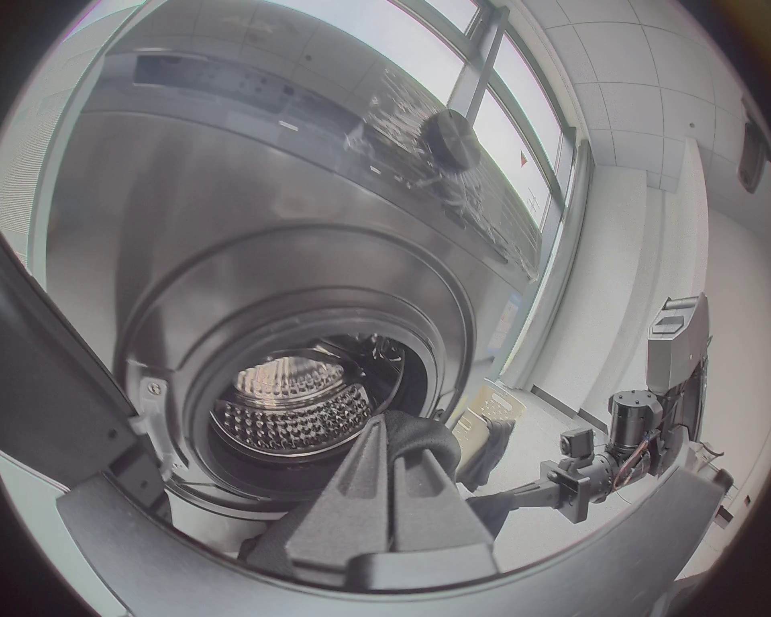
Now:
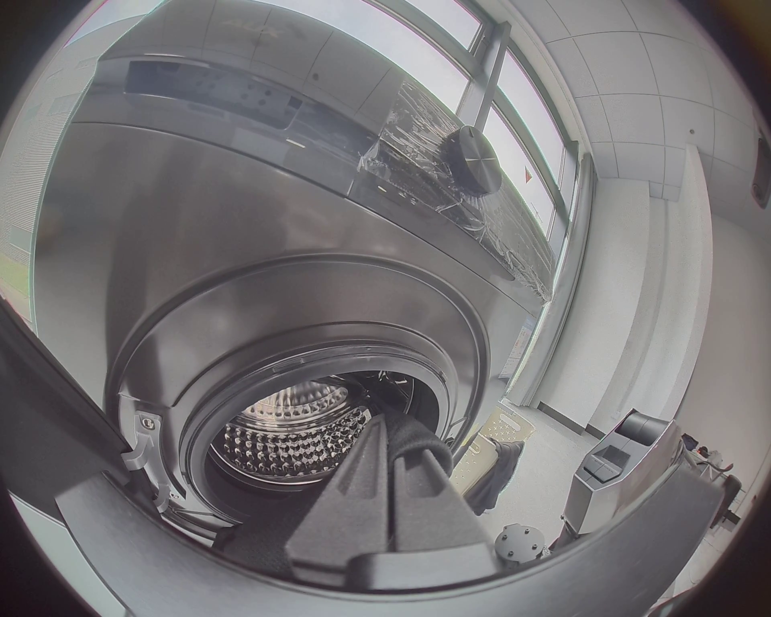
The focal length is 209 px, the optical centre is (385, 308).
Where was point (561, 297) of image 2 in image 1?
[555, 281]
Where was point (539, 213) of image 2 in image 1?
[535, 198]
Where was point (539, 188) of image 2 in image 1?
[534, 172]
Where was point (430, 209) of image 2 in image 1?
[412, 184]
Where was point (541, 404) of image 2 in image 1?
[534, 387]
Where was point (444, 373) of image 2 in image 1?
[431, 341]
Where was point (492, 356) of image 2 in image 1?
[477, 328]
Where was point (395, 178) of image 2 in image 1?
[378, 156]
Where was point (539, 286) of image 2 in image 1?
[524, 262]
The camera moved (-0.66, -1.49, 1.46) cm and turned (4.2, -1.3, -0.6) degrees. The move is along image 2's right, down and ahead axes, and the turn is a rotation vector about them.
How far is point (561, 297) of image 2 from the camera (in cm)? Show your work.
Same point in image 1: (555, 281)
Lens distortion: too large to triangulate
Estimated depth ≈ 163.3 cm
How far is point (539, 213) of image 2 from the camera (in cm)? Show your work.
Same point in image 1: (535, 198)
Lens distortion: too large to triangulate
Estimated depth ≈ 145.3 cm
